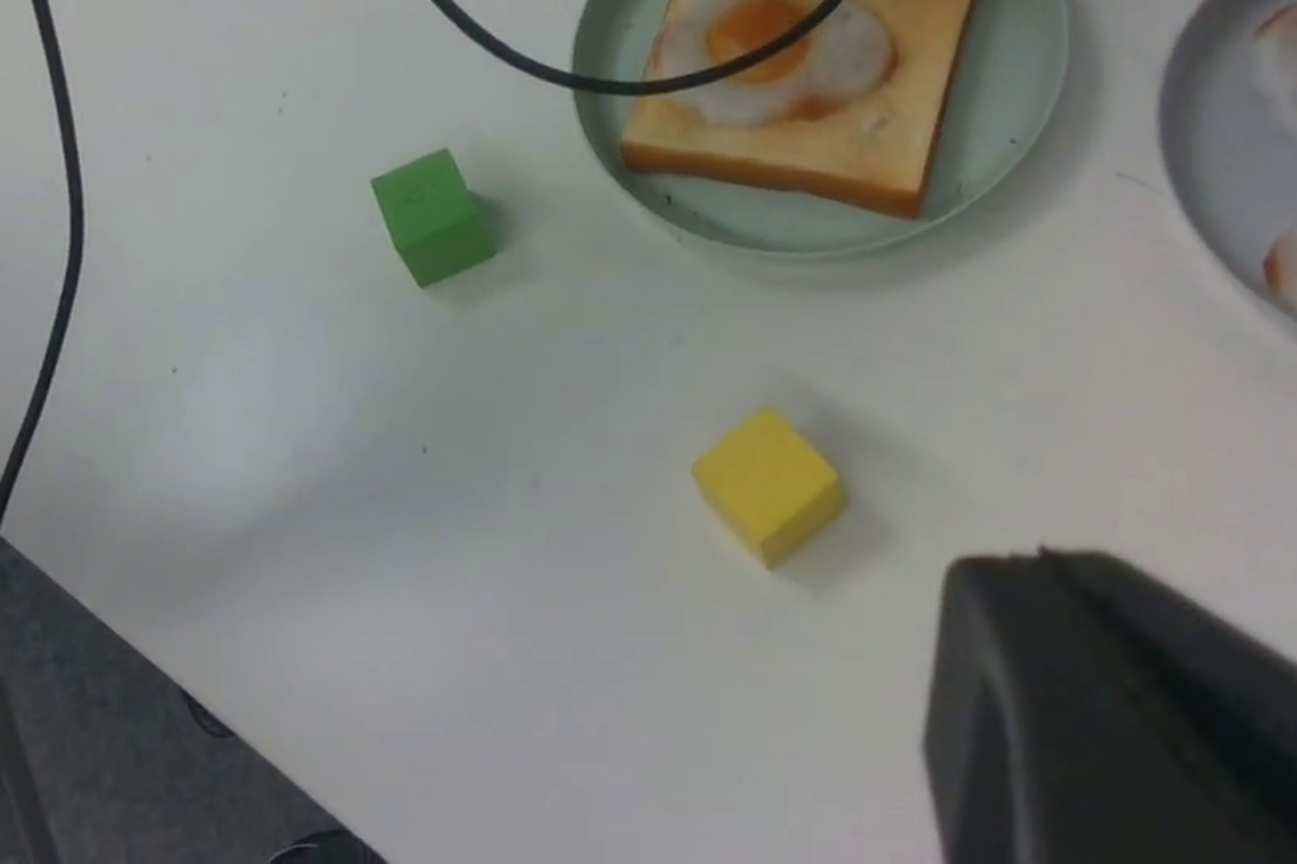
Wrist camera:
* **estimated width of the yellow block:** 4.3 cm
* **measured distance the yellow block @ 767,476 to the toast @ 852,158:** 13.2 cm
